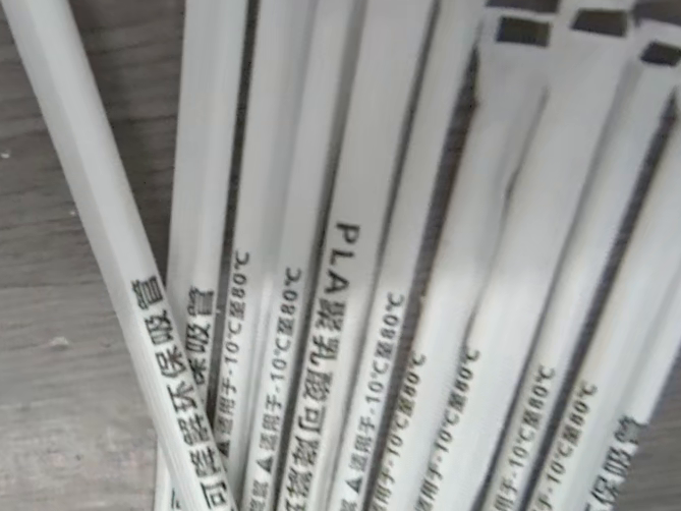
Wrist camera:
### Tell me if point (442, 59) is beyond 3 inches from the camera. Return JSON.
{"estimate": true}

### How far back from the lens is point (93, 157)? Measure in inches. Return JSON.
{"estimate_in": 5.2}

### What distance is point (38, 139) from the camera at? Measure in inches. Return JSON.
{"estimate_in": 5.2}

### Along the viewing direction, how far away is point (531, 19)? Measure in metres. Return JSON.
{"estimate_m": 0.148}

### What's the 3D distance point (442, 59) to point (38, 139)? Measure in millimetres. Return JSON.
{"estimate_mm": 84}

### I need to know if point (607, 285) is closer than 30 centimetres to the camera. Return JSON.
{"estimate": true}

